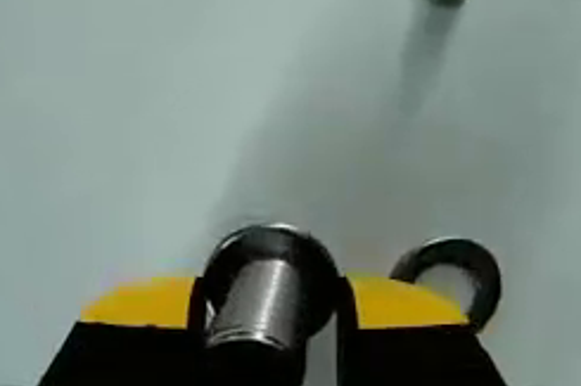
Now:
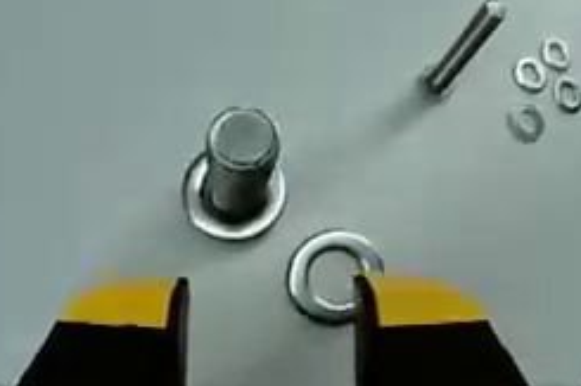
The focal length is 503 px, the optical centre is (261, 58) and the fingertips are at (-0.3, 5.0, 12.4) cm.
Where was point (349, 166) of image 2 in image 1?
[392, 146]
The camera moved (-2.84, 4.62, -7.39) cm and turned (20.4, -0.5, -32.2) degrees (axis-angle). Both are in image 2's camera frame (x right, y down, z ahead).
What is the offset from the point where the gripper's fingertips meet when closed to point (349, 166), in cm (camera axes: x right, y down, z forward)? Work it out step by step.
Match in image 1: (392, 146)
Lens distortion: small
Corrected for the turn = (392, 146) rotated by (-20.4, 0.5, 32.2) degrees = (285, 415)
Disparity in y = 415 - 166 = 249 px
Pixels from centre = 415 - 58 = 357 px
Depth = (focal length * move down - pixels from centre * move ahead) / disparity = (503 * 4.62 - 357 * (-7.39)) / 249 = (2323.86 - (-2638.23)) / 249 = 4962.09 / 249 = 19.9 cm
Right of the camera ≈ 3.6 cm
Down from the camera ≈ 4.4 cm
From the fingertips = (right, down, depth) - fingertips = (3.6, 4.4, 19.9) - (-0.3, 5.0, 12.4) = (3.9, -0.6, 7.5) cm
If I closed now, would that point be between the fingertips? no
